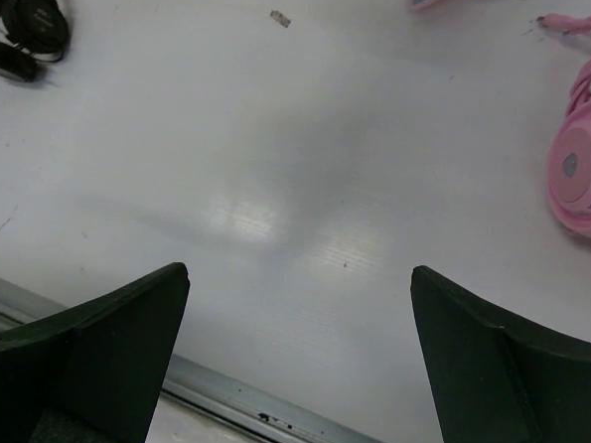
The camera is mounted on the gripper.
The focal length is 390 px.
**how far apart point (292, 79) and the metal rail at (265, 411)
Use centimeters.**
That's roughly 33.8 cm.

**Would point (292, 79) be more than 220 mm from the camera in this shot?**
Yep

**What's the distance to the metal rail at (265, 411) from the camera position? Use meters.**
Estimated at 0.365 m.

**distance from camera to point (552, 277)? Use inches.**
12.4 in.

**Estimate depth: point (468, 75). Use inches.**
About 14.5 in.

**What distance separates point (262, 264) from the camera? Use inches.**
Approximately 15.5 in.

